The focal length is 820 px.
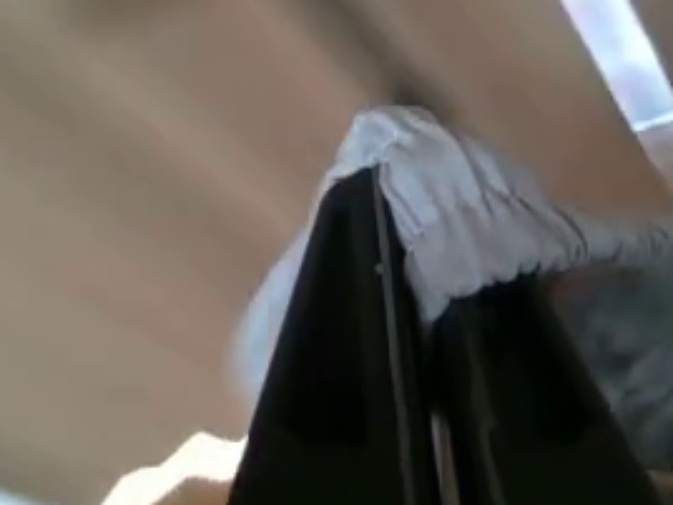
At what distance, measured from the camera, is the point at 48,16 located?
0.748 metres

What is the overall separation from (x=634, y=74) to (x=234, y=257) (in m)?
0.536

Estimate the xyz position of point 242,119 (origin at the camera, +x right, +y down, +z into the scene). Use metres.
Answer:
(-0.101, -0.145, 0.891)

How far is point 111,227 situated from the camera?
101.3 cm

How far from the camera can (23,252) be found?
1.027 m

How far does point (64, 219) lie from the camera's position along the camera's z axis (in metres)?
0.987

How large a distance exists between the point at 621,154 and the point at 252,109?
0.455 metres

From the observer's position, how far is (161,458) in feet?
5.108

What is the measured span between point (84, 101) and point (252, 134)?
0.179 m

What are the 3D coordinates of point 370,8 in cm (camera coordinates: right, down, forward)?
(3.3, -23.9, 80.4)

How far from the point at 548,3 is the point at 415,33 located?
13.4cm

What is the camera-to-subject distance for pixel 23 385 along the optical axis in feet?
4.244

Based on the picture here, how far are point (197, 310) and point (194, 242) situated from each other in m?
0.144

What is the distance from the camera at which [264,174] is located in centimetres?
95.8

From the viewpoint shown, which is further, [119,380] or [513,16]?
[119,380]

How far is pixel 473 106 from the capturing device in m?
0.920

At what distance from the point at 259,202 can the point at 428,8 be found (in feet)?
1.026

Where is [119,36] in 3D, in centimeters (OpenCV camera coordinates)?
(-20.6, -20.6, 78.1)

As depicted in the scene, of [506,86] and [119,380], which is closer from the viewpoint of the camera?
[506,86]

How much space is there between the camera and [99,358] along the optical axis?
1244 millimetres
